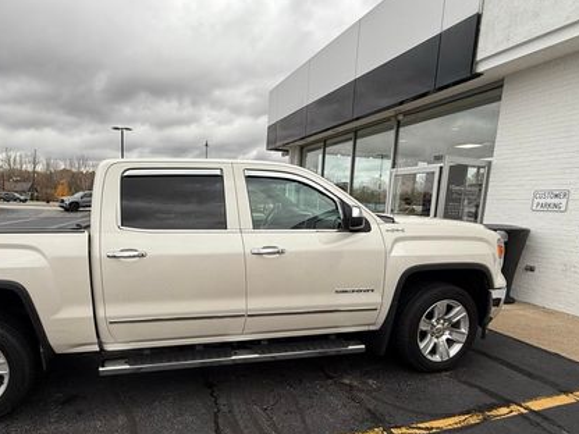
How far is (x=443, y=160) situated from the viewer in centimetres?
865

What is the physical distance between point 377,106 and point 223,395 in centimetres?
843

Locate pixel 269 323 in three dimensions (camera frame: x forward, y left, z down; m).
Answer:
(3.27, 0.18, 0.90)

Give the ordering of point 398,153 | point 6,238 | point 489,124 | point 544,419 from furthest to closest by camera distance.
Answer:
point 398,153, point 489,124, point 544,419, point 6,238

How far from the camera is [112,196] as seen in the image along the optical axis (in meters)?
2.93

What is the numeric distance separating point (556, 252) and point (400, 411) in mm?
4976

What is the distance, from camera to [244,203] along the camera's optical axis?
10.9 feet

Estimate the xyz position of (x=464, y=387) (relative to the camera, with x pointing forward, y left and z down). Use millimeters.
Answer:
(3731, -1558, 1569)

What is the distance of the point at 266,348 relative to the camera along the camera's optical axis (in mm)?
3347

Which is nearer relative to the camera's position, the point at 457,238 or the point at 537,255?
the point at 457,238

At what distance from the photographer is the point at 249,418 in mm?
2904

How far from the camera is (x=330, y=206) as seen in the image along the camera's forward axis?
12.0 feet

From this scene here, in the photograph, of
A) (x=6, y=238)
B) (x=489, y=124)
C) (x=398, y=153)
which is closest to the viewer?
(x=6, y=238)

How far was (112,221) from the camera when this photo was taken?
2854mm

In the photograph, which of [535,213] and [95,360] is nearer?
[95,360]

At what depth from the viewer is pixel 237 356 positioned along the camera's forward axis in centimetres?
309

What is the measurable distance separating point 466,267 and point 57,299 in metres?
3.64

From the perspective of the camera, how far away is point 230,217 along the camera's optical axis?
322 centimetres

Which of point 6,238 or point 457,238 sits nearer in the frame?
point 6,238

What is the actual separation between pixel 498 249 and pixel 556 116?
3847 mm

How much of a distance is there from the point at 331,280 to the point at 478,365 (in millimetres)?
2036

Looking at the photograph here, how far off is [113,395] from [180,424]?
0.74 m

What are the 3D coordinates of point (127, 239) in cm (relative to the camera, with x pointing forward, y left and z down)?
(282, 123, 17)
